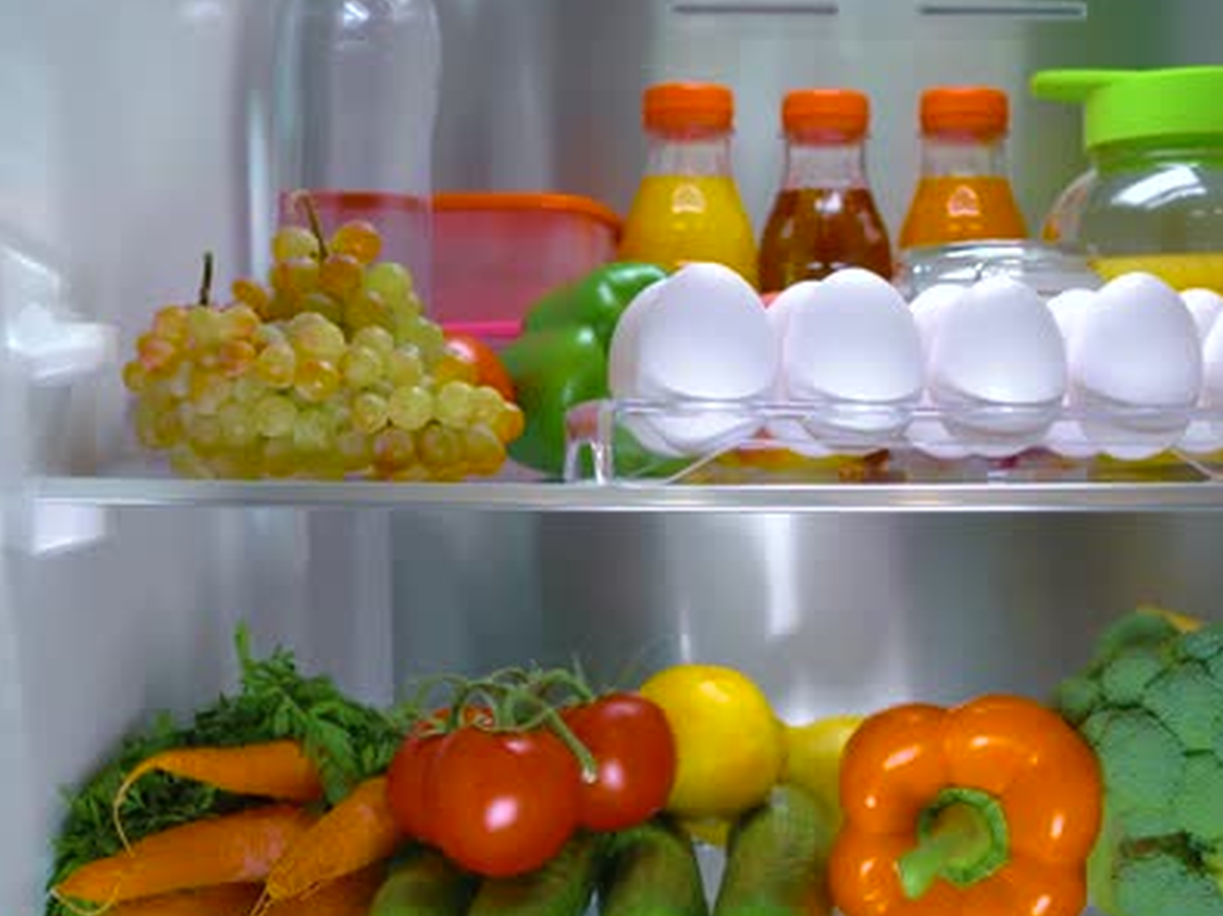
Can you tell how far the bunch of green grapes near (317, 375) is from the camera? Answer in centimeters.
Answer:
96.0cm
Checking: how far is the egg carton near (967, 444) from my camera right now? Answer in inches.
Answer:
38.3in
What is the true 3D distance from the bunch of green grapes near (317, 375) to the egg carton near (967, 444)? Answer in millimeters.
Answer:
195mm
